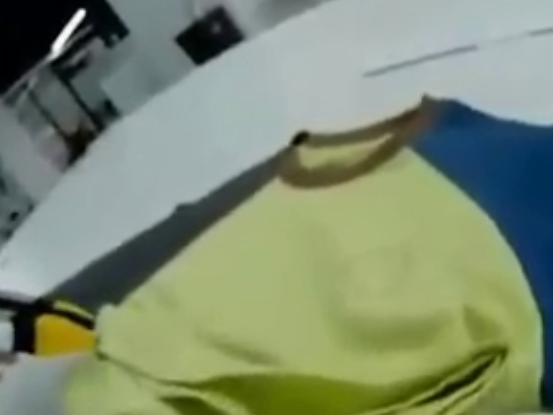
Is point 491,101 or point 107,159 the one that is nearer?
point 491,101

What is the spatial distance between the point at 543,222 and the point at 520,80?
0.151 m

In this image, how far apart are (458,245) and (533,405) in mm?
83

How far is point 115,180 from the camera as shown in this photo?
2.675ft

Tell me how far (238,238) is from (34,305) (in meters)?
0.171

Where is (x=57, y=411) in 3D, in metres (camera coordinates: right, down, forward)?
(-0.195, 0.161, 0.313)

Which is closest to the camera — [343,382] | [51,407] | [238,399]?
[343,382]

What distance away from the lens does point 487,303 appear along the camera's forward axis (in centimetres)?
14.6

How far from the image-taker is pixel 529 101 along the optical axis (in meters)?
0.241

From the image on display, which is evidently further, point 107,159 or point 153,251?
point 107,159

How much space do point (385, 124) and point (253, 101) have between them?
331mm

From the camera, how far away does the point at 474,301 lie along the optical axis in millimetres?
149

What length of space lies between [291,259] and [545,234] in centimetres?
14.2

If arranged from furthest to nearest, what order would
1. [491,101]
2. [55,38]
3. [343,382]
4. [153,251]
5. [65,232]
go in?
[55,38] → [65,232] → [153,251] → [491,101] → [343,382]

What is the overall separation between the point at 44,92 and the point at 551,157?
7069mm

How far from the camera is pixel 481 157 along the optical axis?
8.72 inches

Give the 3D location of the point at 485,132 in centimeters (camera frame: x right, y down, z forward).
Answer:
(12.0, -4.6, 23.7)

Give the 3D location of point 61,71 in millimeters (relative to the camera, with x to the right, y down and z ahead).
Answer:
(-3326, -2046, 5939)

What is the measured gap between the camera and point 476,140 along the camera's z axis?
23.5cm

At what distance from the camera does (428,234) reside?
0.200m

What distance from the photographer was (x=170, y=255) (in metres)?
0.375

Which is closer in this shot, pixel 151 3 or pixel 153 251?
pixel 153 251

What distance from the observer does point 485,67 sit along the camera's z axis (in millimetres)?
308
